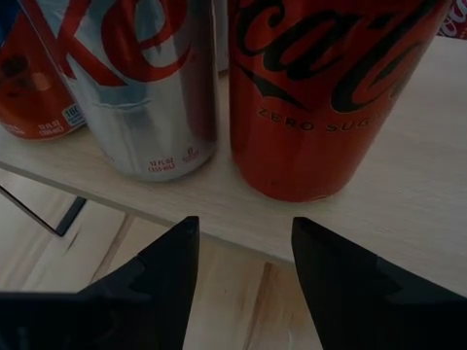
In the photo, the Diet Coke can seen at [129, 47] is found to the left of the gripper.
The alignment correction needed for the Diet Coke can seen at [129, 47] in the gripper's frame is 38 mm left and 60 mm up.
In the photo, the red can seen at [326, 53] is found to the right of the gripper.
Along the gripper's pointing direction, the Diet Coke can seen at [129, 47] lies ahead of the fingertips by 10 mm.
